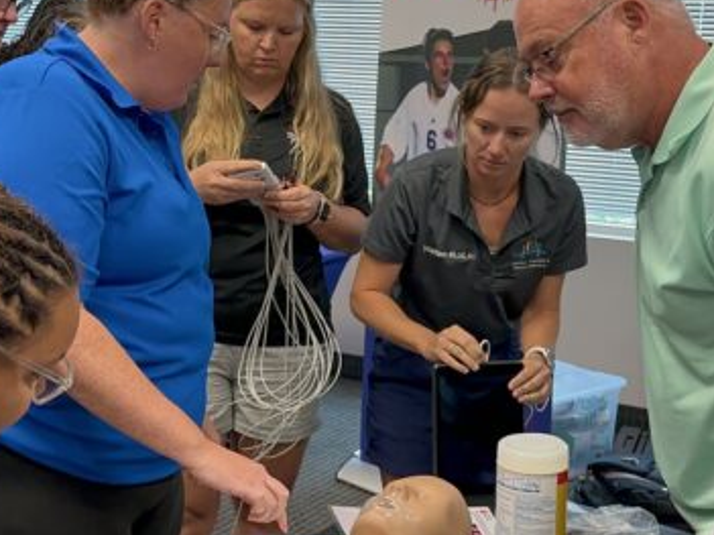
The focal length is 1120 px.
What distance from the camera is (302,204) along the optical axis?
2.19 metres

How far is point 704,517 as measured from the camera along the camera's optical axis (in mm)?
1418

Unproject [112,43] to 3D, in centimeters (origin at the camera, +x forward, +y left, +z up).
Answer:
(148, 32, 29)

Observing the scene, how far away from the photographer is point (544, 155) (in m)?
3.29

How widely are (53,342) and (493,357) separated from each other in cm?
150

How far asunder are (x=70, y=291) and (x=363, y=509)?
689 millimetres

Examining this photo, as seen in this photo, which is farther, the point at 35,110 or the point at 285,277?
the point at 285,277

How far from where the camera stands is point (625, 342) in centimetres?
433

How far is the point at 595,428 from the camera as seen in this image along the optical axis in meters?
3.79

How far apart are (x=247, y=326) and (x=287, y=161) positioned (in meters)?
0.35

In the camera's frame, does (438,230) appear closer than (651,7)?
No

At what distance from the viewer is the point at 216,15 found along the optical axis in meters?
1.53

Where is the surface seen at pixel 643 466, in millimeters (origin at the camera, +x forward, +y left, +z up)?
(3476, -891, -619)

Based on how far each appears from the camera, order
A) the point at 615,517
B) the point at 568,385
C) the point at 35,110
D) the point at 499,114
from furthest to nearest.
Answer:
the point at 568,385 → the point at 499,114 → the point at 615,517 → the point at 35,110

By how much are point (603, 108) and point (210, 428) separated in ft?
3.32

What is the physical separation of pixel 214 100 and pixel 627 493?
1.72 meters

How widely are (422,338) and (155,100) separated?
3.04 ft

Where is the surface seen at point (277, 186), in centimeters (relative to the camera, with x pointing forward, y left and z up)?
(217, 15, 16)

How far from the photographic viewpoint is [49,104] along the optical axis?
4.47 feet

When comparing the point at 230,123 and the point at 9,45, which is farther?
the point at 9,45

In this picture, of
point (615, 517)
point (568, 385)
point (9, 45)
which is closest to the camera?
point (615, 517)

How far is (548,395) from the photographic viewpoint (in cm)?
222

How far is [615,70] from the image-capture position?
1.52 metres
